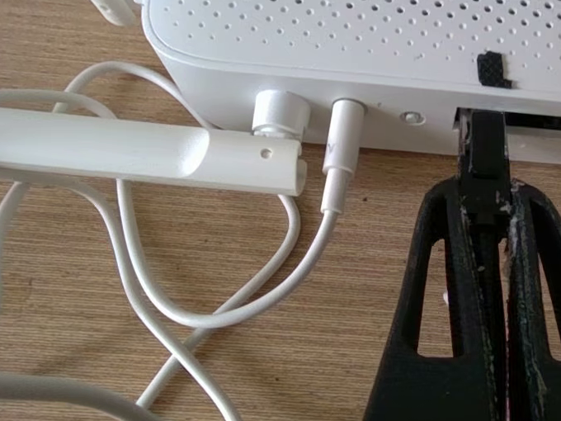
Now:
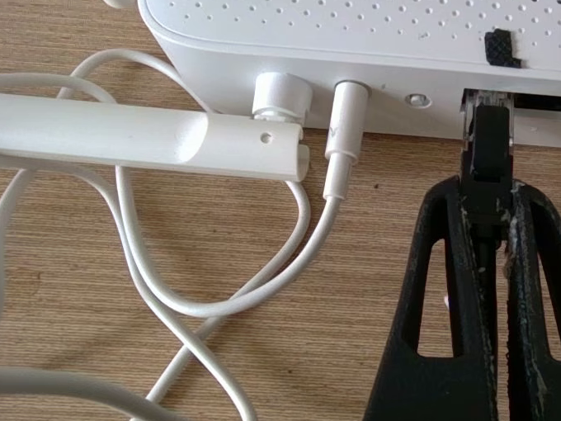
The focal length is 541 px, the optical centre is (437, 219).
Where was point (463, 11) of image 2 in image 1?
[456, 33]
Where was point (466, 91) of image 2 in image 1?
[459, 109]
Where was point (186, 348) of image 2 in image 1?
[173, 355]
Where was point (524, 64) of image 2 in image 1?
[514, 85]
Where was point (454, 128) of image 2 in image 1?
[447, 144]
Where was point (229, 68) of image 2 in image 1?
[230, 85]
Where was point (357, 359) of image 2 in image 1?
[343, 367]
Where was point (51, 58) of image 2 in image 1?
[48, 68]
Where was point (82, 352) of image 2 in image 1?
[73, 357]
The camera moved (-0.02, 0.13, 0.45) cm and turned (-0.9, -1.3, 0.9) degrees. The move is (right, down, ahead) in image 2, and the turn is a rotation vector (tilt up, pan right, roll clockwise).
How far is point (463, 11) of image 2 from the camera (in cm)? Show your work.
Match in image 1: (456, 33)
Lens distortion: small
Corrected for the turn = (456, 33) rotated by (0.9, 1.3, -0.9) degrees = (465, 23)
Parallax in y = 23 - 11 = 12 px
Pixels from centre = 23 - 219 = -196 px
Depth = (focal length * move down - pixels from centre * move ahead) / parallax = (541 * 0.13 - (-196) * 0.45) / 12 = (70.33 - (-88.2)) / 12 = 158.53 / 12 = 13.2 cm
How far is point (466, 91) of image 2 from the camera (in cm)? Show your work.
Match in image 1: (459, 109)
Lens distortion: small
Corrected for the turn = (459, 109) rotated by (0.9, 1.3, -0.9) degrees = (470, 100)
Parallax in y = 100 - 91 = 9 px, too small to triangulate
Depth ~ 13.1 cm
